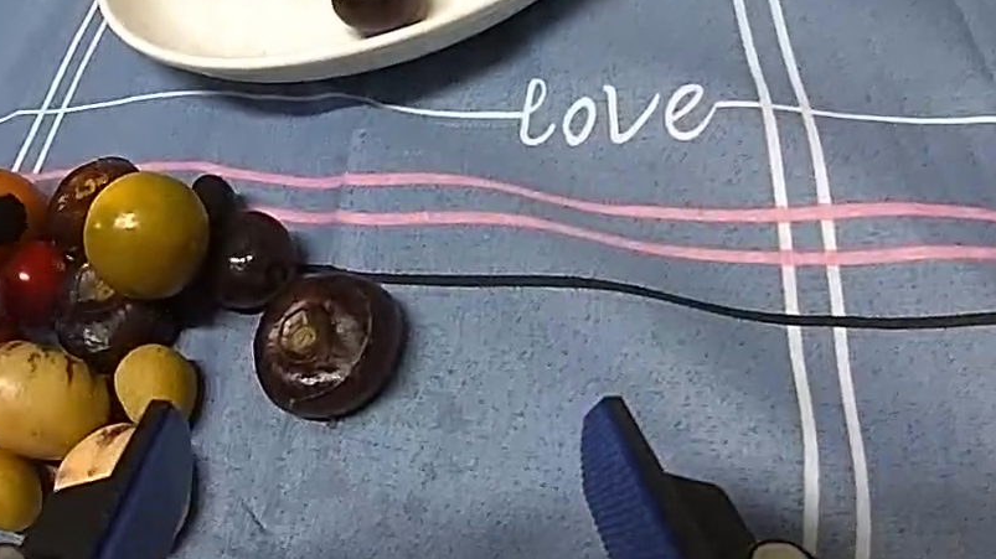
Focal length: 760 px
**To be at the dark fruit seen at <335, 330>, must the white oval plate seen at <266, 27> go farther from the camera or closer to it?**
closer

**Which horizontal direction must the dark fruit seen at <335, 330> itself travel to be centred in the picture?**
right

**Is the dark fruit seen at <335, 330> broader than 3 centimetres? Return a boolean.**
true

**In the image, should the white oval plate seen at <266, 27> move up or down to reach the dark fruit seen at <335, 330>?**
down

